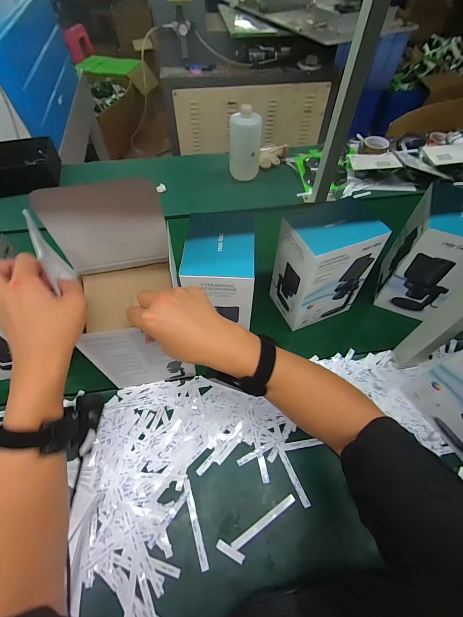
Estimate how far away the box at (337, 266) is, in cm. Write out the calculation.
Edges: (330, 202), (330, 317)
Real size ≈ 23.8 cm
Size in the image = 317 - 202 = 115 px
Focal length ≈ 290 px
Depth = focal length · real size / size in the image = 290 · 23.8 / 115 = 60.0 cm
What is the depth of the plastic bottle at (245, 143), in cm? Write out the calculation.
Edges: (245, 104), (245, 181)
Real size ≈ 23.9 cm
Size in the image = 181 - 104 = 77 px
Depth = focal length · real size / size in the image = 290 · 23.9 / 77 = 90.0 cm
